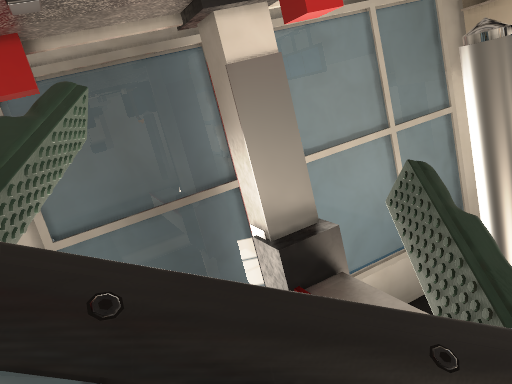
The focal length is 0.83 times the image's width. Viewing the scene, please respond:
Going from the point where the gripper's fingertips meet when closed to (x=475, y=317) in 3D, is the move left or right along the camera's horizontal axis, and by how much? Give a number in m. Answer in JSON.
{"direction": "right", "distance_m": 0.055}

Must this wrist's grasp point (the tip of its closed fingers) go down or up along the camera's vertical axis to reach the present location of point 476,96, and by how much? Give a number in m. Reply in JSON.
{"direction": "up", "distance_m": 0.204}

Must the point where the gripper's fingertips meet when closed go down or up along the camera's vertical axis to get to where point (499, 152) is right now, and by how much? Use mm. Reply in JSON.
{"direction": "up", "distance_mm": 76}

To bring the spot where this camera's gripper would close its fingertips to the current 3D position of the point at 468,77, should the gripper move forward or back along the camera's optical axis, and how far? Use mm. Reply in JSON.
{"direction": "forward", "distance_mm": 840}

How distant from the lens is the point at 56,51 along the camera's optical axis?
99.39 inches

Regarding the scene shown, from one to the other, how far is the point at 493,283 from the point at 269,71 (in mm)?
2076

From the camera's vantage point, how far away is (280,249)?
2.079 metres

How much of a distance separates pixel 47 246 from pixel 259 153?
144.3 cm

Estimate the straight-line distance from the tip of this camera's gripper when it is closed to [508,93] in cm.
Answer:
100.0

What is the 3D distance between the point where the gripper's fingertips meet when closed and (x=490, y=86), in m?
0.988

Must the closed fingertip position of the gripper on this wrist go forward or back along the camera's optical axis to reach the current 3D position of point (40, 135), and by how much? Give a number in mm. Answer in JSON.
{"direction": "back", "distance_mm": 43}

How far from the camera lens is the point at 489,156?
1.010m

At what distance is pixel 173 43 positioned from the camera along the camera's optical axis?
2736mm

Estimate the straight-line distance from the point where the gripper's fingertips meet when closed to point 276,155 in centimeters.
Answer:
202.0

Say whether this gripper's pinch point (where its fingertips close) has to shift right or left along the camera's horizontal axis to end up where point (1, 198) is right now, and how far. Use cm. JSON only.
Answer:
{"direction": "left", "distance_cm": 5.2}

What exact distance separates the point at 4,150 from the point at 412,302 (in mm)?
4242

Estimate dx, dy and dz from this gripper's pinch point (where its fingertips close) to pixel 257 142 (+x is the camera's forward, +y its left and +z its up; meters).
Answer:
(1.958, -0.009, 0.228)

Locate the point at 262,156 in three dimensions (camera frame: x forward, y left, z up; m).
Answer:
(2.131, -0.032, 0.176)

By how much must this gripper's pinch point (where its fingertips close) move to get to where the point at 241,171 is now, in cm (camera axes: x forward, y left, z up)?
(214.5, 7.5, 9.4)

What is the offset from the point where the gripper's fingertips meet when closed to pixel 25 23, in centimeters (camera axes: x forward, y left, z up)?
(144.2, 85.2, 60.9)
